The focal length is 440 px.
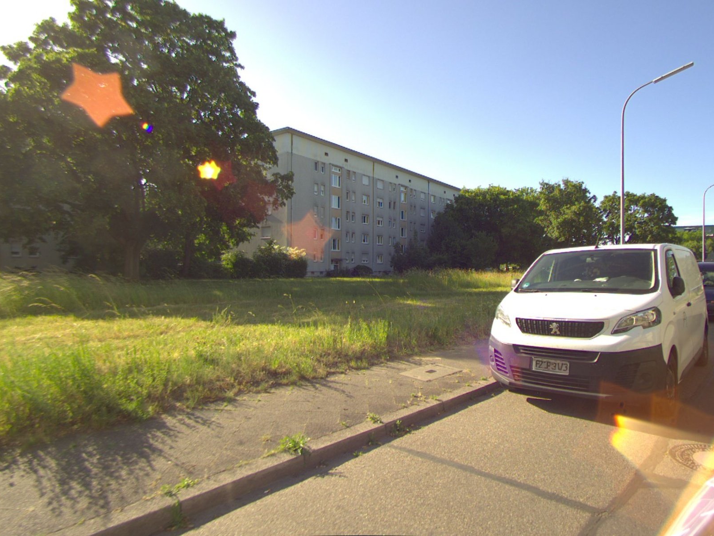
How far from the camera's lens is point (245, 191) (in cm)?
3138

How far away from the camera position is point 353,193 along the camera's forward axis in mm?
59796

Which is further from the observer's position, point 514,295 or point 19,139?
point 19,139

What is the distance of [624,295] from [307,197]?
49.4 m

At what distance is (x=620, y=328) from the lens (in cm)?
451

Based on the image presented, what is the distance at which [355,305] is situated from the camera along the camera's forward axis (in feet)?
41.7

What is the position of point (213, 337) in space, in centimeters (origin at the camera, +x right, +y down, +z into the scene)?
(-230, 106, 714)

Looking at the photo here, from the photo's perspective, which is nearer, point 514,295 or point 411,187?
point 514,295

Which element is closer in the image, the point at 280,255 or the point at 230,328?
the point at 230,328

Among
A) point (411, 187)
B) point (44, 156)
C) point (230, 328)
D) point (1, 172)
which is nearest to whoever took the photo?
point (230, 328)

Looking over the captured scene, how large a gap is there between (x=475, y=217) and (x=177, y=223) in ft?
175

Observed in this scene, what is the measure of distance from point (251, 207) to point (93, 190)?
11941 mm

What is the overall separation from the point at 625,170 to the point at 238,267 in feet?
108

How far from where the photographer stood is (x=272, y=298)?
49.9 feet

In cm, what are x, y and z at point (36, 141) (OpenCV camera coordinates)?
(-1310, -497, 1829)

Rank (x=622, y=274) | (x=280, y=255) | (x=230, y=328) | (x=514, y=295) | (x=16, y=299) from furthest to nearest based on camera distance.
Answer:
(x=280, y=255), (x=16, y=299), (x=230, y=328), (x=622, y=274), (x=514, y=295)

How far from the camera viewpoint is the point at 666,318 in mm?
4478

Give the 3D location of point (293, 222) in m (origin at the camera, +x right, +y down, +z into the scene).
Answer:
(-7.23, -5.06, 50.82)

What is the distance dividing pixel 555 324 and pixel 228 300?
1123 centimetres

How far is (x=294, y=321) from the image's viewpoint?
362 inches

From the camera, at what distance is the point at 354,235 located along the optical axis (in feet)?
197

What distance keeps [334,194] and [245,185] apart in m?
30.4

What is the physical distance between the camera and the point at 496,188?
65.9 meters
